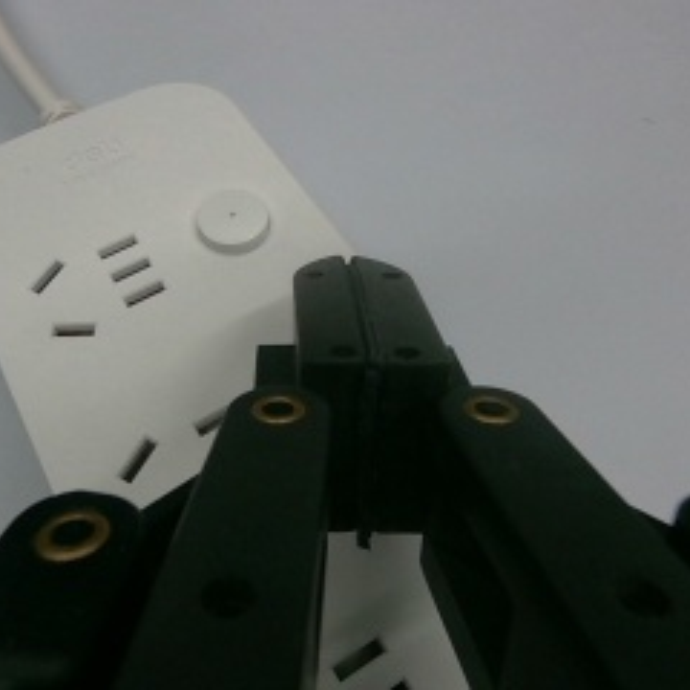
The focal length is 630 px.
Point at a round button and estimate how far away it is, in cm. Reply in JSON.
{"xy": [234, 217], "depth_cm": 12.3}
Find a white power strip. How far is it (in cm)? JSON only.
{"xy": [136, 225], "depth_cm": 12.5}
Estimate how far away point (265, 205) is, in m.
0.127
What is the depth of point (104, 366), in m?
0.110
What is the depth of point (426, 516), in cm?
8.4
